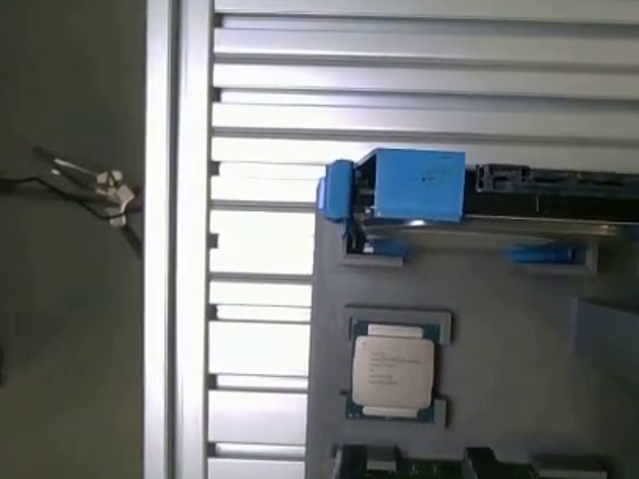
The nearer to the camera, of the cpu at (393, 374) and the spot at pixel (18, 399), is the cpu at (393, 374).
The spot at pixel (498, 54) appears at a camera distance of 33.6 cm.
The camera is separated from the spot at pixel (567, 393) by 32.1 cm.
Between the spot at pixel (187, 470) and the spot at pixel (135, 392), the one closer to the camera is the spot at pixel (187, 470).
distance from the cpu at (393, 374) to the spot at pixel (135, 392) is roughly 97.2 cm
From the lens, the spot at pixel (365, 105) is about 34.3 cm away.
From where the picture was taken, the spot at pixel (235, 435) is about 34.7 cm away.
